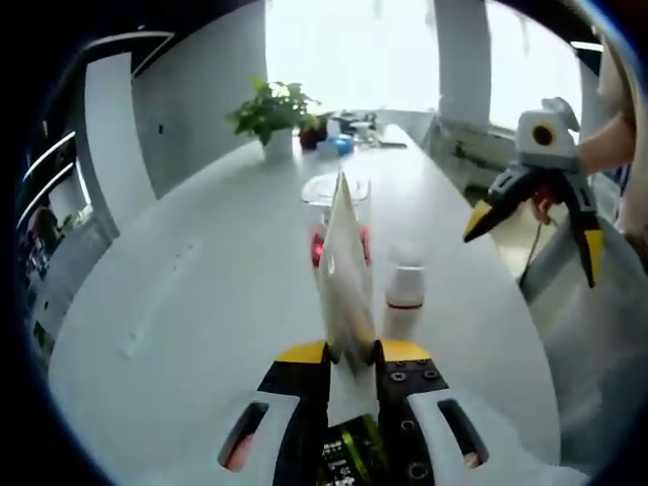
closer: the spot at pixel <431, 102> or the spot at pixel <402, 204> ... the spot at pixel <402, 204>
estimated depth of the spot at pixel <379, 183> ... 521 millimetres
the spot at pixel <411, 85> depth from viewpoint ... 1607 millimetres
the spot at pixel <273, 92> distance from lens ... 655 millimetres
